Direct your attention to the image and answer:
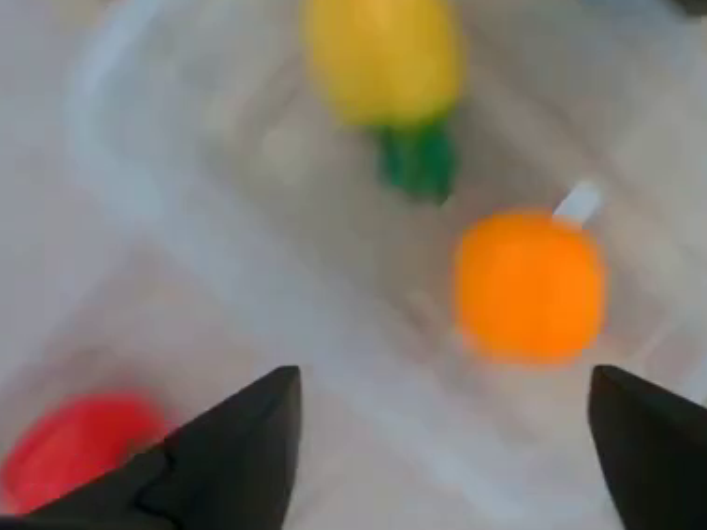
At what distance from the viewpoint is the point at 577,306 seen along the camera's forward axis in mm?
189

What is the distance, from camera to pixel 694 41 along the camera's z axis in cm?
22.6

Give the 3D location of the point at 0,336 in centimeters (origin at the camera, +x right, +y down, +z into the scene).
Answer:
(-13.5, 2.8, 24.2)

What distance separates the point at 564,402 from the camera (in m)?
0.241

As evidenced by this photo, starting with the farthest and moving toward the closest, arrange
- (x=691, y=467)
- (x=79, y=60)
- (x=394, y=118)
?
(x=79, y=60)
(x=394, y=118)
(x=691, y=467)

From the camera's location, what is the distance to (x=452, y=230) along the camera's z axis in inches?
9.25

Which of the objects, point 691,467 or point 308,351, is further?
point 308,351

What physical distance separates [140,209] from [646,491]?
20.2 cm

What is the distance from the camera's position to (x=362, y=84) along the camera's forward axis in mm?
188

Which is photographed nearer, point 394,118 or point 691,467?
point 691,467

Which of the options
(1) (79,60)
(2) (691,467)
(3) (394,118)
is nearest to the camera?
(2) (691,467)

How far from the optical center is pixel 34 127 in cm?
23.3

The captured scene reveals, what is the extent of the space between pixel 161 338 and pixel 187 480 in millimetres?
185

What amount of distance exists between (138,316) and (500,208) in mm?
146

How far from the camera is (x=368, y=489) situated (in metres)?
0.246

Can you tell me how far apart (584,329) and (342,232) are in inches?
3.80

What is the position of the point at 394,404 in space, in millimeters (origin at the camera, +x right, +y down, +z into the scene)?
(17, 56, 242)

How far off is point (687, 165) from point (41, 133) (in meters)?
0.247

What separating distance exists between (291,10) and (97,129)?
0.277ft

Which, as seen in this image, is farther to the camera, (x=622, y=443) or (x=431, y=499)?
(x=431, y=499)

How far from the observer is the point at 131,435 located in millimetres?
211

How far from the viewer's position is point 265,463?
83 mm

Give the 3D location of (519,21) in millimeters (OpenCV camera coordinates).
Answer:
(63, -92, 227)
